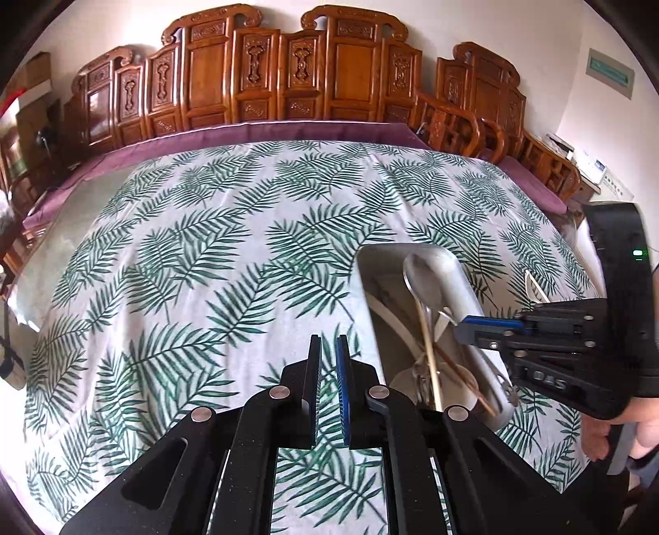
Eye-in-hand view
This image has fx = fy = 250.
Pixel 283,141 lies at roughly 55 cm from the camera.
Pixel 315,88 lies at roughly 94 cm from the camera.
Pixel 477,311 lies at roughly 23 cm from the camera.
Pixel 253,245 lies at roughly 32 cm from the camera.
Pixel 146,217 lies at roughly 35 cm from the camera.
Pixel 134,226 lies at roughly 33 cm from the camera.
